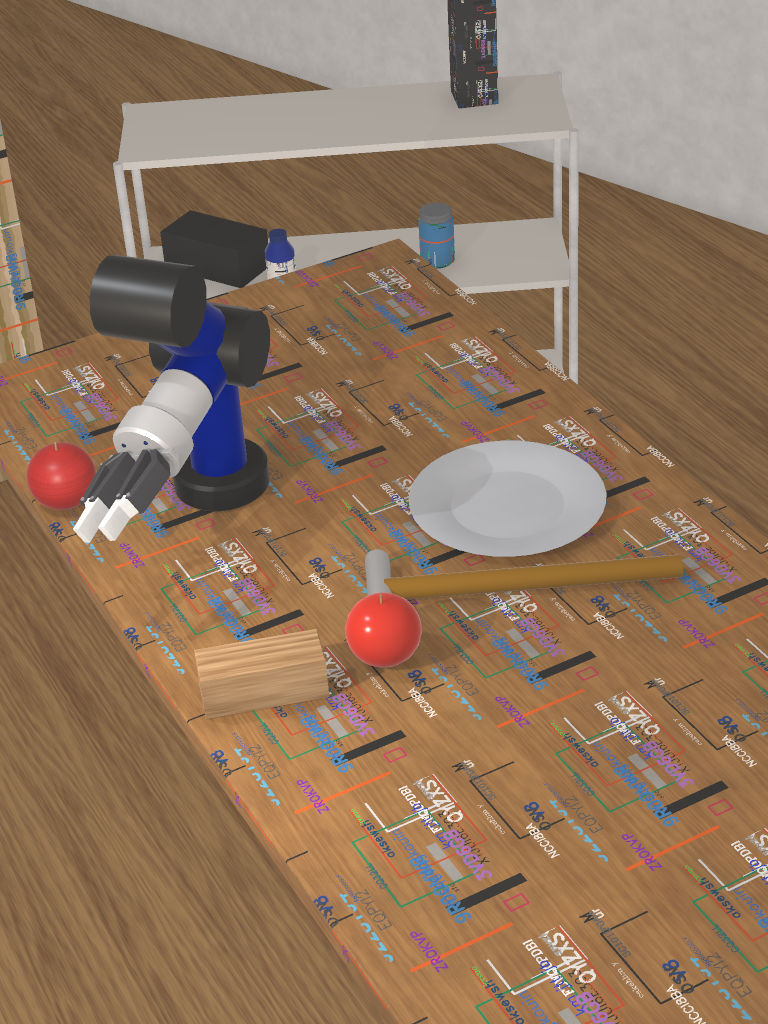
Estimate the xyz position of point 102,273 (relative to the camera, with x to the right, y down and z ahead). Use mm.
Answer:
(-290, -246, 2007)

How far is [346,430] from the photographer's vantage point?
7.779 ft

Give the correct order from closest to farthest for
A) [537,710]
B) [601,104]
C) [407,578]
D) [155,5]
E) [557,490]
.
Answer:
[537,710]
[407,578]
[557,490]
[601,104]
[155,5]

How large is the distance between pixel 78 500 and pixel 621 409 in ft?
6.57

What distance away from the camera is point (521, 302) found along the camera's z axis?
14.508ft

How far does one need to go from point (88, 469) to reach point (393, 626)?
474 mm

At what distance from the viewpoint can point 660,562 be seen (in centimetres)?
208.9

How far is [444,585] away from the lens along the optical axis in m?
2.08

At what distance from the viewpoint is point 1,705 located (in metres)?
3.41

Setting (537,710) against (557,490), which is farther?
(557,490)

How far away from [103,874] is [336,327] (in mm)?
1030

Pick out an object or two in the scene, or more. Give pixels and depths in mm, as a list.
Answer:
- hammer (517, 576): 2085 mm

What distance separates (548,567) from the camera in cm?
209.1

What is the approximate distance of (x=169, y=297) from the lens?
1.98 metres

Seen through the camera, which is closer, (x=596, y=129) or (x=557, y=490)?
(x=557, y=490)

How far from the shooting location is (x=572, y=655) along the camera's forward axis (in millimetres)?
2011

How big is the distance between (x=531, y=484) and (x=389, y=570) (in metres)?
0.23

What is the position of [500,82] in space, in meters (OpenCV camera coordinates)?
(0.201, -0.740, 3.352)
